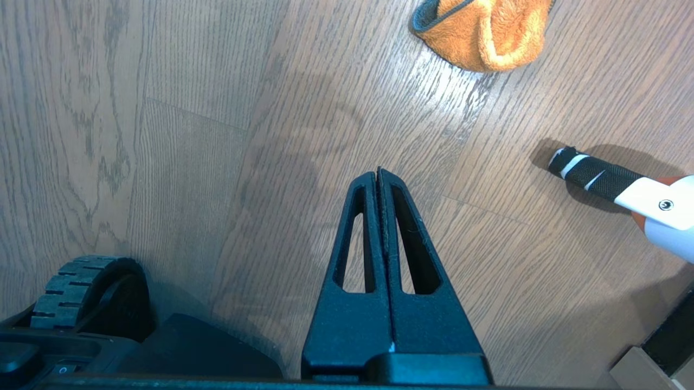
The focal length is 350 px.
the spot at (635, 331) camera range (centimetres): 51.0
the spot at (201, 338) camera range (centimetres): 48.8
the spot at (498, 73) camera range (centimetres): 38.5
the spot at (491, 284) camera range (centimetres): 48.1
